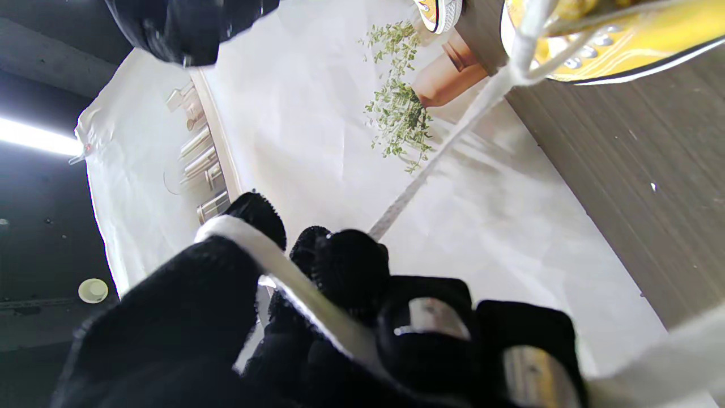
Q1. I'd like the distance from the camera to pixel [701, 130].
A1. 0.157 meters

Q2. Tell me the distance from the camera to pixel [371, 178].
A2. 0.559 meters

Q3. Is pixel [251, 96] nearer the camera than pixel [23, 35], or is it the reverse?
A3. pixel [251, 96]

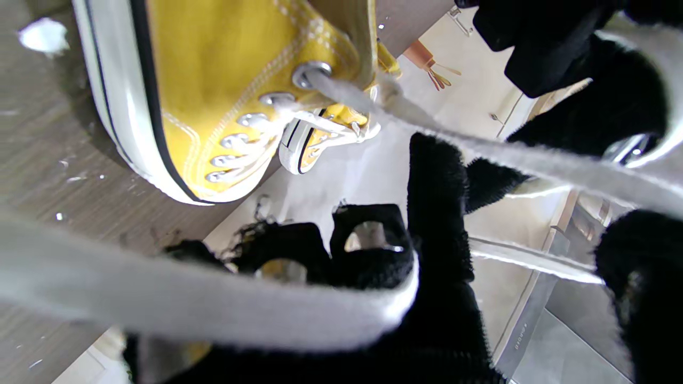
Q4. I'd like the distance from the camera to pixel [559, 50].
A4. 0.098 meters

Q5. Tell me the distance from the camera to pixel [141, 239].
A5. 0.265 meters

Q6. Is pixel [140, 236] nearer the camera than pixel [504, 331], or is it the reverse?
A6. pixel [140, 236]

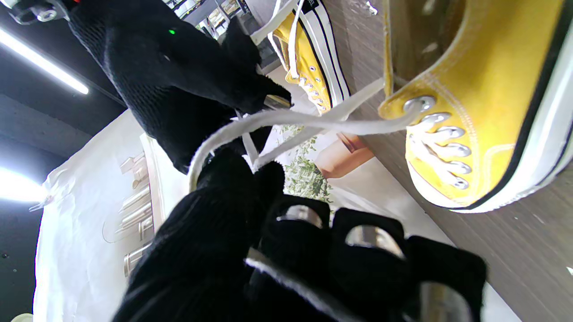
Q7. I'd like the distance from the camera to pixel [557, 270].
A7. 0.171 meters

Q8. Tell me the distance from the camera to pixel [372, 194].
A8. 0.446 meters

Q9. Is pixel [447, 190] nearer the camera than pixel [101, 245], or is it the reverse?
A9. pixel [447, 190]

